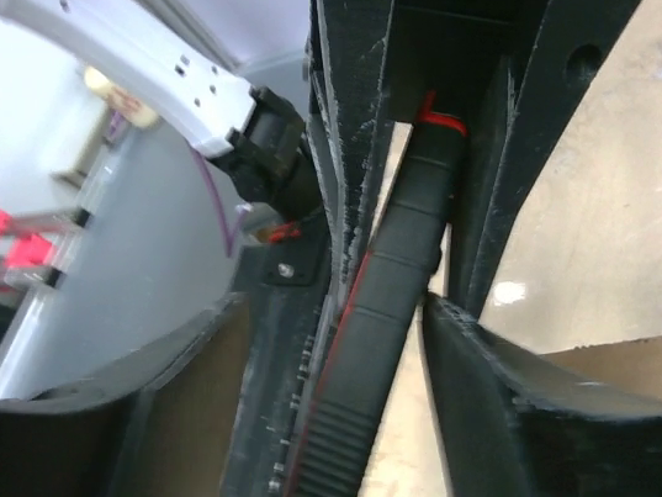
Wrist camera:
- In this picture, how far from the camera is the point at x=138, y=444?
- ~6.7cm.
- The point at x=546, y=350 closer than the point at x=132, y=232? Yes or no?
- Yes.
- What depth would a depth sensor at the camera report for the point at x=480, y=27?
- ~12.6cm.
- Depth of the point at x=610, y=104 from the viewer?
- ~41.6cm.
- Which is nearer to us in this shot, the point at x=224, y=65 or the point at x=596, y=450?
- The point at x=596, y=450.
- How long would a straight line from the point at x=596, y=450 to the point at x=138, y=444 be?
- ~5.7cm.
